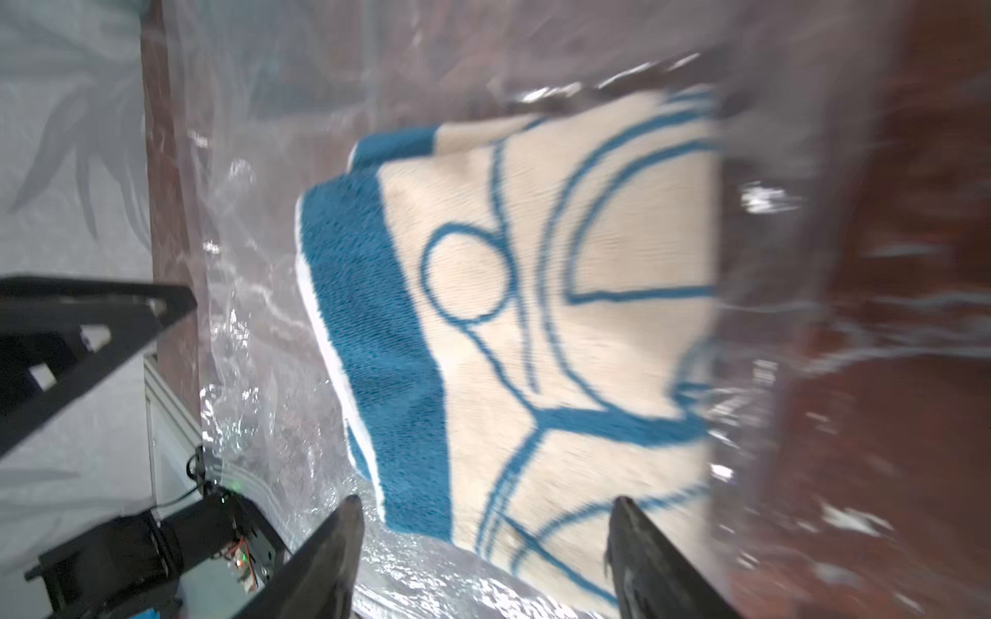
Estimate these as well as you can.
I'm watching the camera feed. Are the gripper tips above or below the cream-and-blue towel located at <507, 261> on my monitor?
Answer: Below
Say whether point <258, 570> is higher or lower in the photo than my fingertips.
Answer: Lower
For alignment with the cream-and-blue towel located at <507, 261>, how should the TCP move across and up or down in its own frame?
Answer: 0.8 centimetres right and 4.0 centimetres up
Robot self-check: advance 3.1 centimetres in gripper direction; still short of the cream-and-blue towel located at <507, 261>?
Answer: Yes
